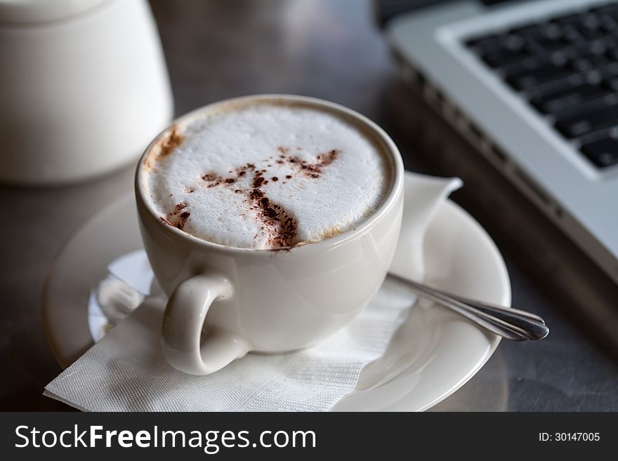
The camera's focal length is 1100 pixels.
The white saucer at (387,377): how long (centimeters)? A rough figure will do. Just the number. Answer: 16
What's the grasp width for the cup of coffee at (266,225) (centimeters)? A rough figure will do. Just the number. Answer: 10
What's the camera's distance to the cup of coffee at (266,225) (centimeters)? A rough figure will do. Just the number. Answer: 34
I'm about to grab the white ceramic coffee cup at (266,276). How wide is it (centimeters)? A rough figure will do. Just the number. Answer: 8
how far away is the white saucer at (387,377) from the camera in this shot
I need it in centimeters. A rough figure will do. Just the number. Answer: 36
